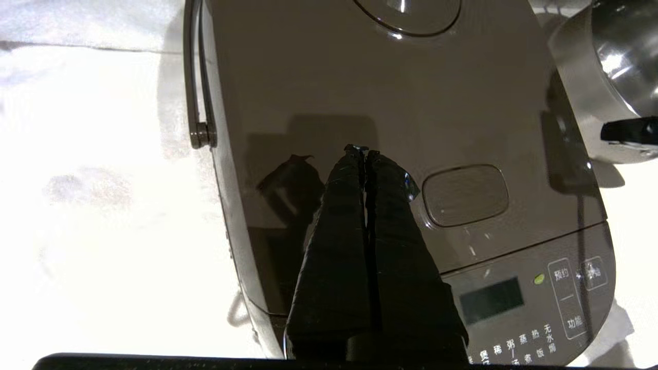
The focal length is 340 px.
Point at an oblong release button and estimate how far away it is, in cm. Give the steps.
Pixel: (465, 195)
Opposite edges: (459, 167), (471, 222)
Size in pixels = sqrt((471 - 459)^2 + (222 - 167)^2) = 56 px
Actual size ≈ 3.1 cm
Depth = focal length * actual size / size in pixels = 340 * 3.1 / 56 = 18.8 cm
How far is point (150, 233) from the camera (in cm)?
33.7
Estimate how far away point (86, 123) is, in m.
0.344
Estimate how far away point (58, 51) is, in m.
0.346
